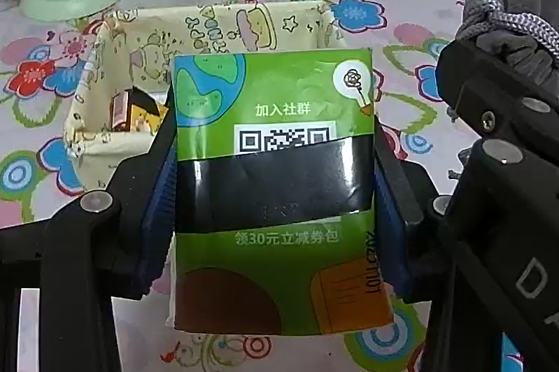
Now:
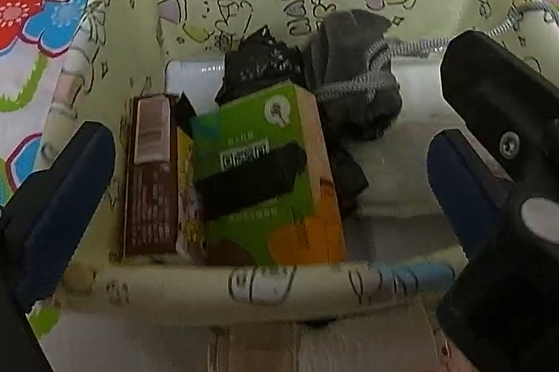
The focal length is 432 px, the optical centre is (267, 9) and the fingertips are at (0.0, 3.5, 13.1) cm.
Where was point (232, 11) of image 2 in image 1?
[170, 57]
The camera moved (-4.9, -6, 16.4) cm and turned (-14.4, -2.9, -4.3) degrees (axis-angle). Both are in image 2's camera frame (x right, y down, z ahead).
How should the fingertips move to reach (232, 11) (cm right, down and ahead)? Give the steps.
In image 1: (170, 57)
Lens distortion: small
Corrected for the turn = (170, 57) rotated by (14.4, 2.9, 4.3) degrees = (193, -59)
Parallax in y = -59 - 11 = -70 px
Pixels from centre = -59 - 9 = -68 px
Depth = (focal length * move down - pixels from centre * move ahead) / parallax = (432 * (-6) - (-68) * 16.4) / (-70) = (-2592 - (-1115.2)) / (-70) = -1476.8 / (-70) = 21.1 cm
Right of the camera = (x - centre x) * depth / focal length = (232 - 267) * 21.1 / 432 = -1.7 cm
Down from the camera = (y - centre y) * depth / focal length = (11 - 9) * 21.1 / 432 = 0.1 cm
Offset = (right, down, depth) - fingertips = (-1.7, 0.1, 21.1) - (0.0, 3.5, 13.1) = (-1.7, -3.4, 8.0) cm
Between the fingers? no
